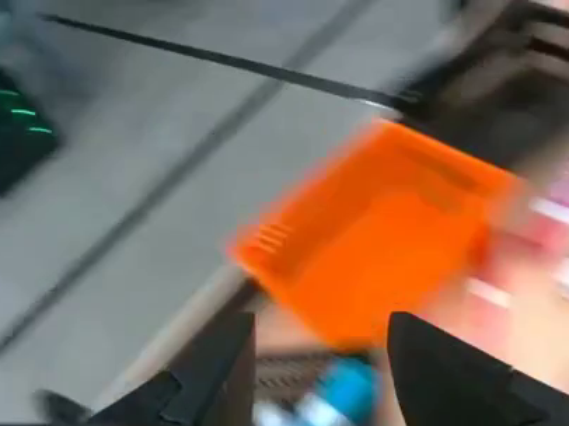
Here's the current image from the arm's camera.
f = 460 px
> How far is the blue-capped marker at x=316, y=419 from the tool's pointing line, up or down, in the wrist camera image?
108mm down.
> how far do the fingers have to go forward to get to the blue-capped marker at x=316, y=419
~100mm.
> Would you say the orange bin at x=379, y=245 is left or right of the gripper?
Right.
> Forward gap along the gripper's axis between gripper tips and the orange bin at x=379, y=245?
~225mm.
